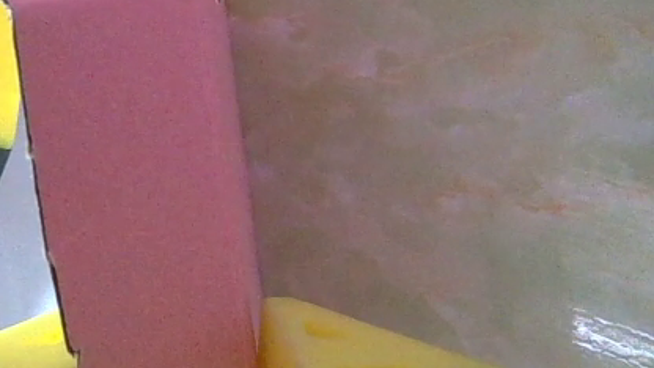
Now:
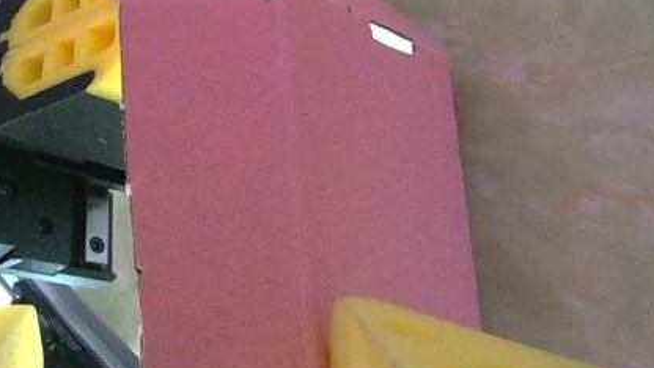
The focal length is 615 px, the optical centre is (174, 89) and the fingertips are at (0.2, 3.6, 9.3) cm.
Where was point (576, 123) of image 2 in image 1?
[430, 115]
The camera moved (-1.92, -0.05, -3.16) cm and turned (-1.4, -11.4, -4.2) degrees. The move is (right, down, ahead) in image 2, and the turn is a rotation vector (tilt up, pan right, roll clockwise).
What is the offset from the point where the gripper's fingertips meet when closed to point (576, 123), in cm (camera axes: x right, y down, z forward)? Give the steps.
In image 1: (430, 115)
Lens distortion: too large to triangulate
Depth ≈ 18.2 cm
Right of the camera ≈ 12.1 cm
Down from the camera ≈ 1.0 cm
From the fingertips = (right, down, depth) - fingertips = (12.1, 1.0, 18.2) - (0.2, 3.6, 9.3) = (11.9, -2.6, 8.9) cm
Is that point where the fingertips would close? no
